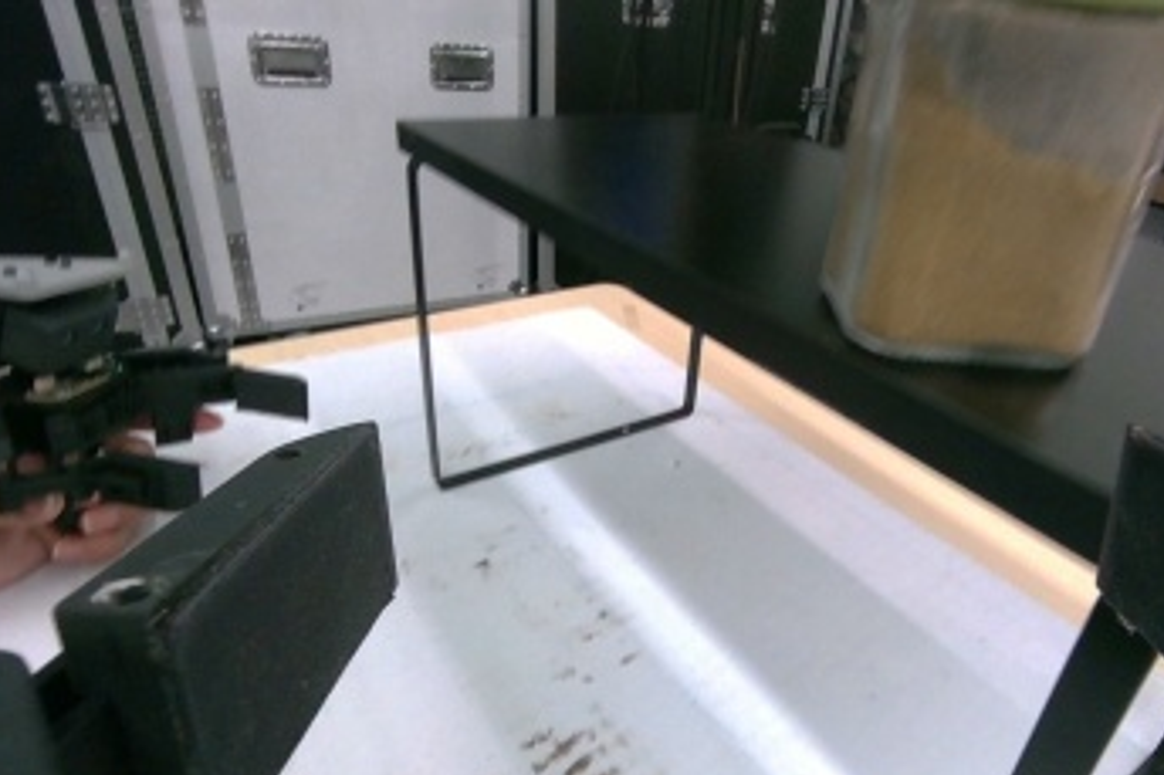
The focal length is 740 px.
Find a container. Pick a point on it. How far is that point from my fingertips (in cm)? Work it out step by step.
Where the fingertips would meet: at (734, 448), depth ≈ 11.2 cm
Container: at (1023, 96), depth ≈ 14.0 cm
Forward = object depth − fingertip depth = 14.0 − 11.2 = 2.8 cm
Right of the fingertips ≈ 5.8 cm
Down from the fingertips ≈ -6.6 cm
Straight-line distance = √(forward² + right² + down²) = √(2.8² + 5.8² + (-6.6)²) = 9.2 cm
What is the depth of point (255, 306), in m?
1.822
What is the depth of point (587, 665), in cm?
35.3
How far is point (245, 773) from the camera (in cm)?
6.2
